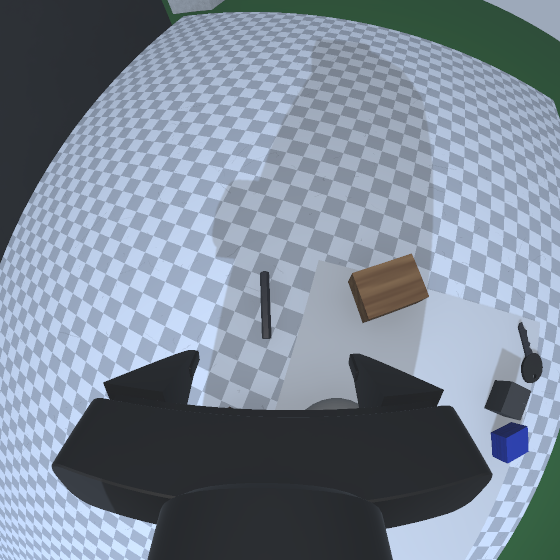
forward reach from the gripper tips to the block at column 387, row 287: 2.1 inches
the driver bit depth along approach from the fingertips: 2.8 inches
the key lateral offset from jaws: Right by 8.7 inches
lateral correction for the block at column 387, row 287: Right
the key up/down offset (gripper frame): Down by 1.5 inches
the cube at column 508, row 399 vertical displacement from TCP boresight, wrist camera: Down by 2.0 inches
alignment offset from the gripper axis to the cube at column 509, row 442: Right by 7.0 inches and down by 3.1 inches
